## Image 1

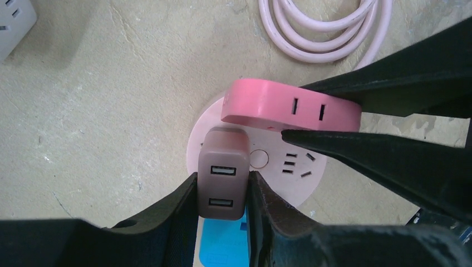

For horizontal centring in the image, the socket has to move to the right.
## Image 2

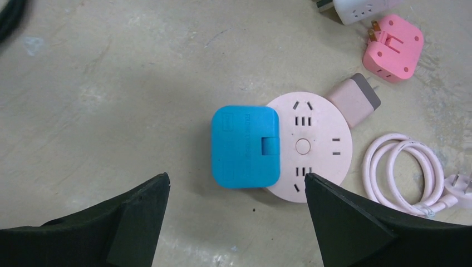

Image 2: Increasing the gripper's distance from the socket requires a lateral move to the left.
